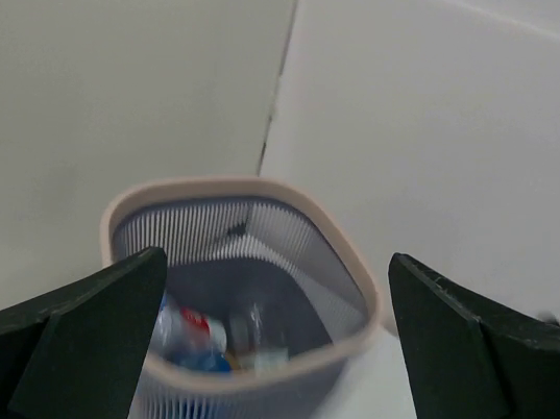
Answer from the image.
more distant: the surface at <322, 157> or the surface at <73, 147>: The surface at <322, 157>
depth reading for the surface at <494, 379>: 69 millimetres
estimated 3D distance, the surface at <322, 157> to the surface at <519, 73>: 348 millimetres
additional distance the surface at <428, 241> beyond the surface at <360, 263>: 248 millimetres
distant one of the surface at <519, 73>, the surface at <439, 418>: The surface at <519, 73>
